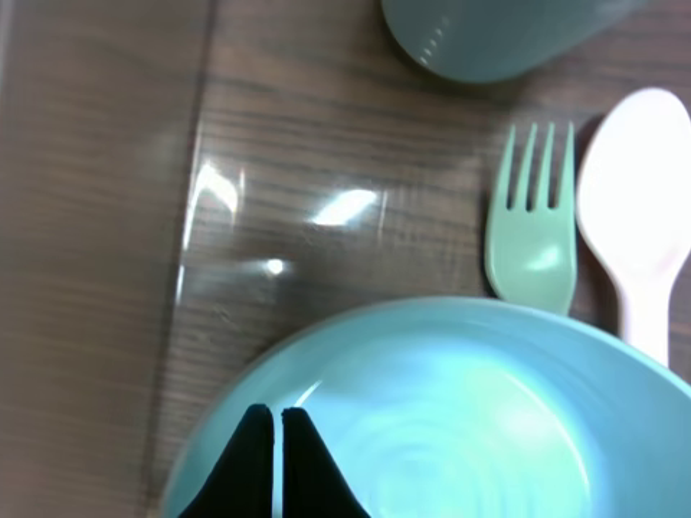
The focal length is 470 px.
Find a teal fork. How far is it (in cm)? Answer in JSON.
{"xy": [530, 239], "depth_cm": 13.7}
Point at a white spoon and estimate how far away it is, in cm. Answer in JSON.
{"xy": [639, 193], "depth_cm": 13.1}
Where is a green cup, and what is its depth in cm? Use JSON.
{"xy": [478, 41], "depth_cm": 11.5}
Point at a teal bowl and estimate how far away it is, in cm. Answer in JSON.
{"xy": [491, 412], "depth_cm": 13.0}
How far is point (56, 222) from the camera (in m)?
0.15
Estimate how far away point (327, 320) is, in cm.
14.4
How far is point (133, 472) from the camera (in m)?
0.15
